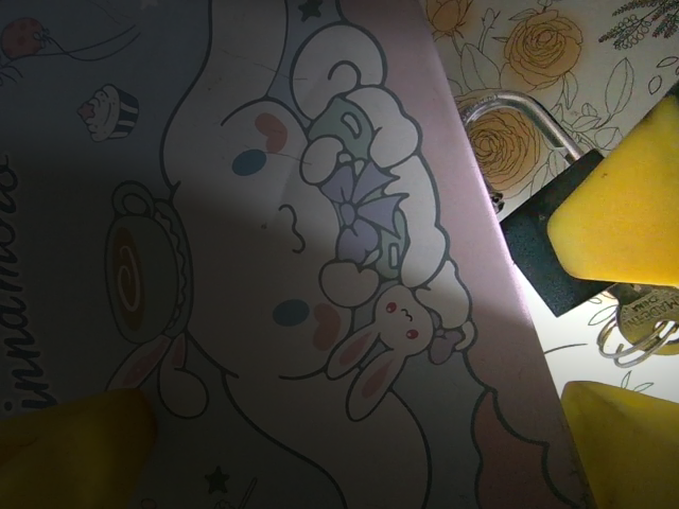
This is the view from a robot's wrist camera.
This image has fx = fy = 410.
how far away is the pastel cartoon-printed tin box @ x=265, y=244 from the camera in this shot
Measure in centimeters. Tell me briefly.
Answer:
Estimated at 8.6 centimeters.
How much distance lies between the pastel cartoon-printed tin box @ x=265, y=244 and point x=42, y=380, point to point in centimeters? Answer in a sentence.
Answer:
It comes to 6.5 centimeters.
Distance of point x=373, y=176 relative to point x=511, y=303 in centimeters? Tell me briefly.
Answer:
Best guess: 3.6 centimeters.
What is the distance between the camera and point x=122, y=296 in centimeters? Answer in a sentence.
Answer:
I'd say 9.6 centimeters.
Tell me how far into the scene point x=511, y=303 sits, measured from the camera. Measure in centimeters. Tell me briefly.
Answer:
About 7.7 centimeters.
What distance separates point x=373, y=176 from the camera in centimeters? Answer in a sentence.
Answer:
That's 8.4 centimeters.
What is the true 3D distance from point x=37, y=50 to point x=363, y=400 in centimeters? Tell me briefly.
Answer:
roughly 12.2 centimeters
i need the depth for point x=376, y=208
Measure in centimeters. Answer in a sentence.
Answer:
Its depth is about 8.3 centimeters.
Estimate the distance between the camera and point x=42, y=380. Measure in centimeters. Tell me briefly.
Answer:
Roughly 9.7 centimeters.
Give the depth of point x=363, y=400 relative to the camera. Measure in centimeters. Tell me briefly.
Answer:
Roughly 7.9 centimeters.
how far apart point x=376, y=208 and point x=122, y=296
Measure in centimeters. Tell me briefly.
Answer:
Straight line: 6.2 centimeters.
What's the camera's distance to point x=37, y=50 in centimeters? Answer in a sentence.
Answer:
Its depth is about 10.8 centimeters.
